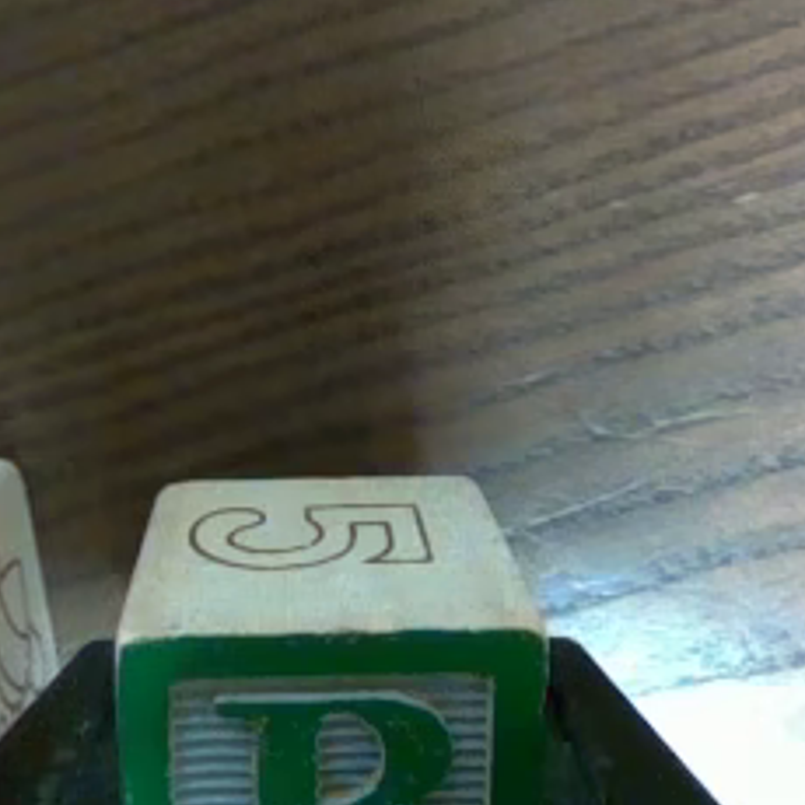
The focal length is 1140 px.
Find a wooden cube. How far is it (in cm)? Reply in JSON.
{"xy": [337, 652], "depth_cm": 7.5}
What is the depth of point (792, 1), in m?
0.12
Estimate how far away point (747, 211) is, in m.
0.12
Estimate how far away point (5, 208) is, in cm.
11.7
